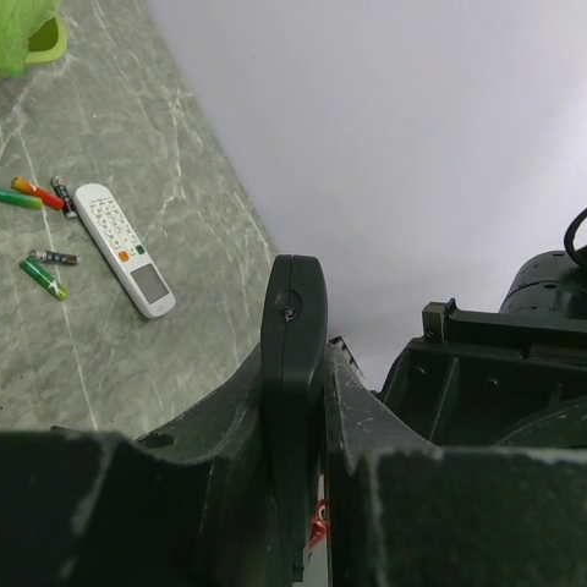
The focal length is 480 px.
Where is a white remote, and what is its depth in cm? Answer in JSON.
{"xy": [105, 220], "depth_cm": 46.0}
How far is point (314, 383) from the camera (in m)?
0.095
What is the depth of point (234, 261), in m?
0.680
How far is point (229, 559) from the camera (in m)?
0.068
